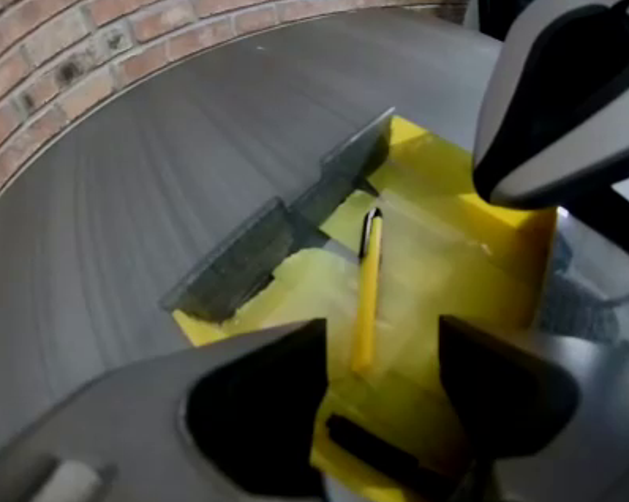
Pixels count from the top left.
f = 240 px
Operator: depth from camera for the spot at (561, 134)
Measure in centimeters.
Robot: The camera is separated from the spot at (561, 134) by 4.6 cm.
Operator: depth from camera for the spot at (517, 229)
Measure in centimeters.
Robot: The camera is separated from the spot at (517, 229) by 14.4 cm.
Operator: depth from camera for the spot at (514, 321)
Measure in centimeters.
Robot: The camera is separated from the spot at (514, 321) by 12.2 cm.
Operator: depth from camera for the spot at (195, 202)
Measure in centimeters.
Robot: The camera is separated from the spot at (195, 202) by 20.3 cm.
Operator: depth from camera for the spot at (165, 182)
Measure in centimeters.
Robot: The camera is separated from the spot at (165, 182) by 21.8 cm.
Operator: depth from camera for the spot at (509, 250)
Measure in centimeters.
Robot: The camera is separated from the spot at (509, 250) by 14.1 cm.
